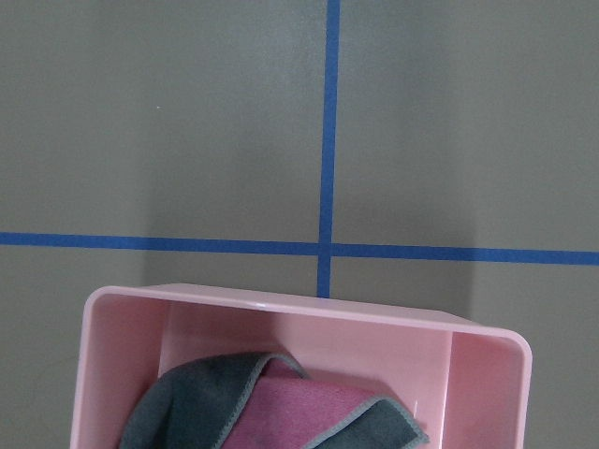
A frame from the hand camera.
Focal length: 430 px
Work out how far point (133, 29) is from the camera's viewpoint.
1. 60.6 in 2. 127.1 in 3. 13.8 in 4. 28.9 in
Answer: 3. 13.8 in
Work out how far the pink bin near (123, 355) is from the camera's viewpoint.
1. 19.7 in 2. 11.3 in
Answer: 2. 11.3 in
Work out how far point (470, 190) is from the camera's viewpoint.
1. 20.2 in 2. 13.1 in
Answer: 2. 13.1 in
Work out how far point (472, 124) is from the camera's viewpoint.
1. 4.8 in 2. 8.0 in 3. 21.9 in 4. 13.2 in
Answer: 4. 13.2 in
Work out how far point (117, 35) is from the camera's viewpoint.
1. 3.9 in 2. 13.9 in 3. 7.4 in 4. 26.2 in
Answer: 2. 13.9 in
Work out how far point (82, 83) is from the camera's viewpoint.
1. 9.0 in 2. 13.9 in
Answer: 2. 13.9 in
